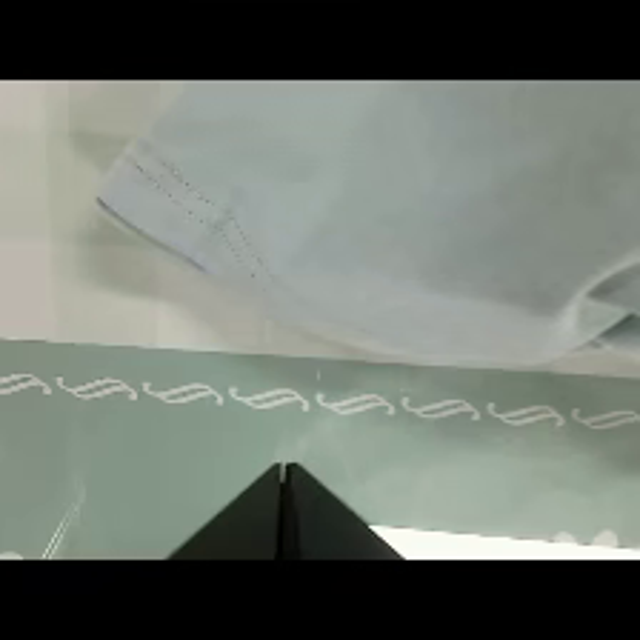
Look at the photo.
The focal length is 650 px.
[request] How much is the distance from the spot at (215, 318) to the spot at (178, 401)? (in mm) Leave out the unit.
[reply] 40
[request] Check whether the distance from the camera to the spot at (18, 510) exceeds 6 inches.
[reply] Yes.
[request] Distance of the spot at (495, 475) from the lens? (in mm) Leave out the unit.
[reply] 284
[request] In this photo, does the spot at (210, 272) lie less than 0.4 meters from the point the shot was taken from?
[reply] Yes.
